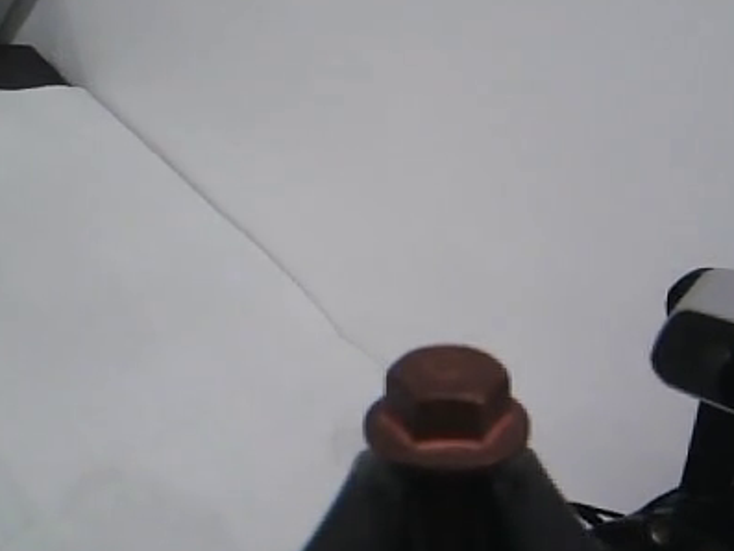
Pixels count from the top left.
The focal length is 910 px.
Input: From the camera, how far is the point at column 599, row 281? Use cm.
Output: 65.2
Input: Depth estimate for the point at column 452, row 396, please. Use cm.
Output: 10.0
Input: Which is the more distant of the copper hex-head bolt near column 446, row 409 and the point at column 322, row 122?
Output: point at column 322, row 122
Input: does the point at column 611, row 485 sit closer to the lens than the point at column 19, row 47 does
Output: yes
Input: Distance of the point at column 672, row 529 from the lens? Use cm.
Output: 19.0
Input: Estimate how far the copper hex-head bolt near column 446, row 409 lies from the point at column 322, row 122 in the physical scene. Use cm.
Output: 63.5
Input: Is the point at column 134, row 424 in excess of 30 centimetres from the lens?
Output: yes
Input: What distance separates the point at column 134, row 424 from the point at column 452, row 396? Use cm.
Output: 47.2
